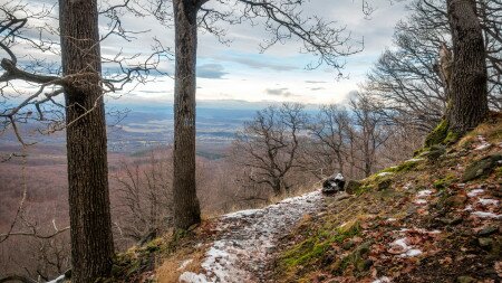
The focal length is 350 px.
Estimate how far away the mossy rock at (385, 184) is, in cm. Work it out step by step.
Endpoints: (377, 186), (392, 180)
Actual size ≈ 33.2 cm
Apparent size = √((392 - 377)² + (186 - 180)²) = 16 px
Depth = focal length · actual size / apparent size = 350 · 33.2 / 16 = 726.3 cm
